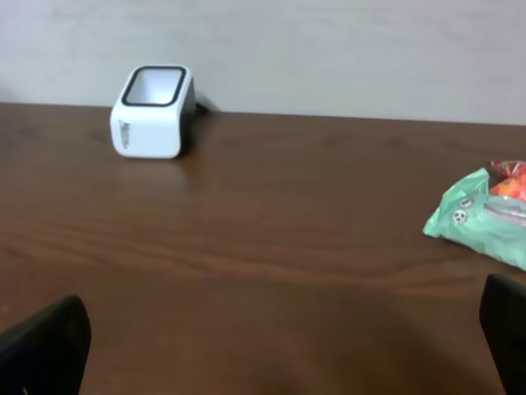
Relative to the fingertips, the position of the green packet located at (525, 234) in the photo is higher.
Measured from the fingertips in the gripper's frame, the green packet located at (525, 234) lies 204 mm right, 102 mm down and 197 mm forward.
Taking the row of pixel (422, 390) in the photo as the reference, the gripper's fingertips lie above it.
